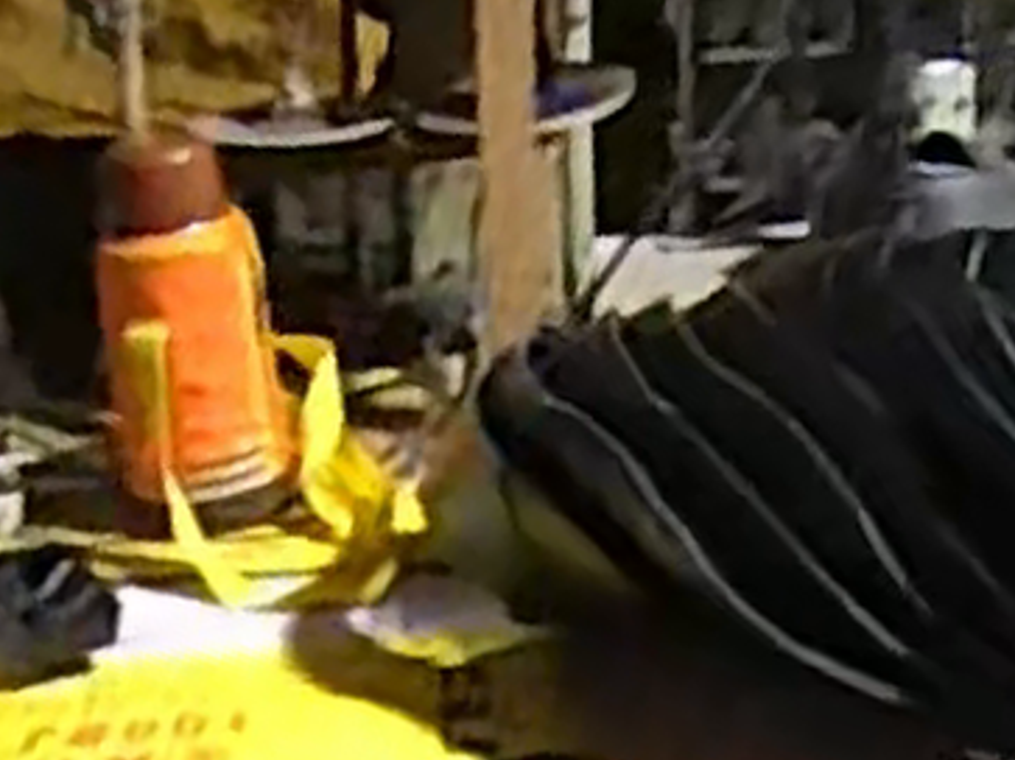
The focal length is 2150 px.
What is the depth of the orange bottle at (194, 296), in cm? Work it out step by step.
Edges: (159, 129), (213, 510)
Physical size: about 20.5 cm
Apparent size = sqrt((213 - 159)^2 + (510 - 129)^2) = 385 px
Depth = focal length * physical size / apparent size = 2150 * 20.5 / 385 = 114.5 cm
